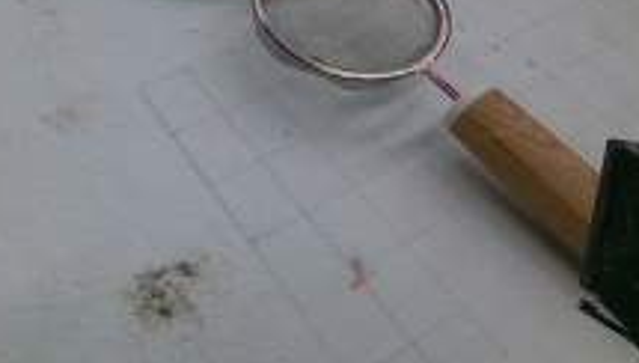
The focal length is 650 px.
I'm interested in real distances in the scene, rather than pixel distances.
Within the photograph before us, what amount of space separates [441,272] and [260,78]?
0.297ft

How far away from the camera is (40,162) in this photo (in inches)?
7.64

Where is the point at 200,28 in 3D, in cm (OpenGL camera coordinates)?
(-4.6, 5.9, -24.2)

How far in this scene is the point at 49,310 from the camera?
0.550 feet

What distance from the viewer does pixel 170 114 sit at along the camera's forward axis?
21.5 cm

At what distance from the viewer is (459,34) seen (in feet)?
0.867

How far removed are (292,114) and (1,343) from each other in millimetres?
117

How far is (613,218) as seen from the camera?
0.098m

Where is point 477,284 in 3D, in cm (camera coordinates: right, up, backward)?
(4.4, -2.9, -19.8)

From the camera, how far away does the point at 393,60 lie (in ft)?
0.814

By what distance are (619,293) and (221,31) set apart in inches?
7.08

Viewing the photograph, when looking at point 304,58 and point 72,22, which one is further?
point 72,22

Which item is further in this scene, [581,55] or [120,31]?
[581,55]

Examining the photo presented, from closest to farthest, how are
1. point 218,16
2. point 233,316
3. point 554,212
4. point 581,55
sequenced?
point 233,316 < point 554,212 < point 218,16 < point 581,55

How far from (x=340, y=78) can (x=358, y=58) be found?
0.036m

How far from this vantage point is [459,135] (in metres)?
0.210

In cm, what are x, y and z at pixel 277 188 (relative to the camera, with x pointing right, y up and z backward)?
(-1.4, -0.2, -20.5)

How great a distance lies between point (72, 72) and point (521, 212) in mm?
157

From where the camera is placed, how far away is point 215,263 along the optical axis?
18.6 cm

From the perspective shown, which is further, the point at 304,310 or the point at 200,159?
the point at 200,159

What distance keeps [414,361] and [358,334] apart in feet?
0.052

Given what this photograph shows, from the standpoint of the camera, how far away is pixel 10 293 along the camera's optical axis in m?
0.168

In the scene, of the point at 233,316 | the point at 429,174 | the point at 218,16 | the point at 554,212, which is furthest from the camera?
the point at 218,16
